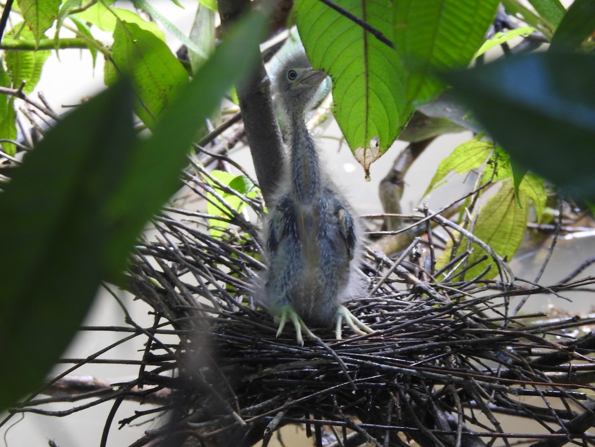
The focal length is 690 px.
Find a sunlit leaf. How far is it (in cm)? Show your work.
Position in the image: (146, 70)
Edges: (121, 21), (165, 108)
Apparent size = sqrt((165 - 121)**2 + (108 - 21)**2) = 97 px
Actual size ~ 8.2 cm
Depth = focal length * actual size / apparent size = 690 * 8.2 / 97 = 58.3 cm
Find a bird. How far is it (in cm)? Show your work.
Position in the image: (309, 224)
Edges: (294, 55), (313, 336)
Apparent size = sqrt((313 - 294)**2 + (336 - 55)**2) = 282 px
Actual size ~ 28.1 cm
Depth = focal length * actual size / apparent size = 690 * 28.1 / 282 = 68.8 cm
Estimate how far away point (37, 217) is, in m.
0.29
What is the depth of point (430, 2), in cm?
36.4
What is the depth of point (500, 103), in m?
0.29
